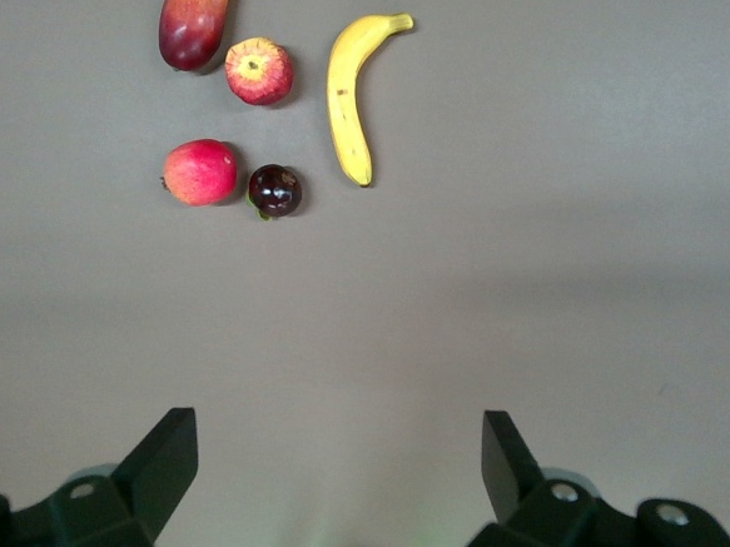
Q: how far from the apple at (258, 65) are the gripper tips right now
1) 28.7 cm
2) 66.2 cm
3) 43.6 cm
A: 3)
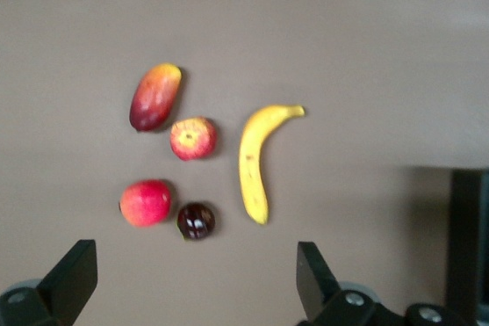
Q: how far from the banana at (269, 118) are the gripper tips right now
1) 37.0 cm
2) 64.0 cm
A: 1)
